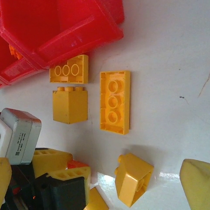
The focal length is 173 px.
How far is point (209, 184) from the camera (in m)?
0.072
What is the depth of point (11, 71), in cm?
26.5
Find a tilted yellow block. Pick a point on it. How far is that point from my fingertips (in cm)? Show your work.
Where the fingertips would meet: pixel (95, 166), depth ≈ 9.4 cm
Tilted yellow block: pixel (133, 184), depth ≈ 14.6 cm
Forward = object depth - fingertip depth = 14.6 - 9.4 = 5.2 cm
Right of the fingertips ≈ 3.3 cm
Down from the fingertips ≈ 3.4 cm
Distance = √(forward² + right² + down²) = √(5.2² + 3.3² + 3.4²) = 7.0 cm
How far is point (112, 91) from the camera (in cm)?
17.8
